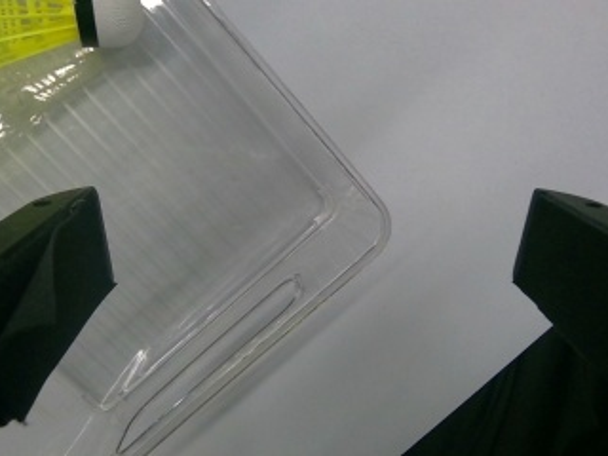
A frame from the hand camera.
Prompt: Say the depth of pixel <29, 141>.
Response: About 7in.

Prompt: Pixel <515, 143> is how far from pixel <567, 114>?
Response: About 1in.

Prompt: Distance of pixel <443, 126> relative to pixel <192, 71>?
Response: About 5in.

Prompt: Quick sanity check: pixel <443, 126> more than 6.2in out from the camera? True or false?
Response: True.

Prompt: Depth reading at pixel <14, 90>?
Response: About 7in.

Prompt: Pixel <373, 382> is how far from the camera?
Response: About 8in.

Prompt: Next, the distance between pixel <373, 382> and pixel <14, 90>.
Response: About 8in.

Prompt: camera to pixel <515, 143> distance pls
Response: About 8in.

